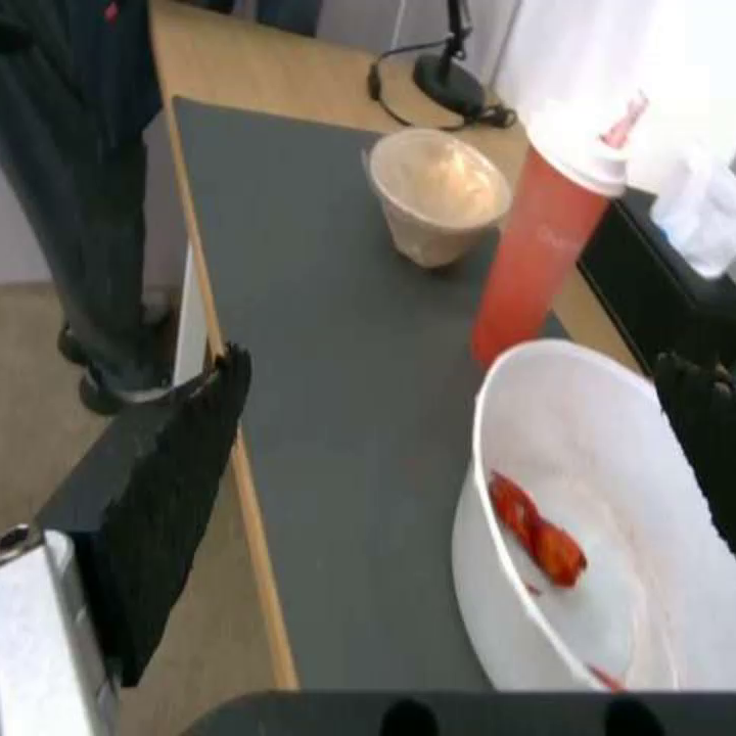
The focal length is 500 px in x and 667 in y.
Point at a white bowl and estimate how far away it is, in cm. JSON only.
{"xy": [440, 190], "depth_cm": 63.2}
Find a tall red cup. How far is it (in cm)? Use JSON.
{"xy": [563, 195], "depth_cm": 39.9}
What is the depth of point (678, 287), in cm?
59.2
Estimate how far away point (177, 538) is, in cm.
9.0
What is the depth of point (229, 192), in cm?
52.7
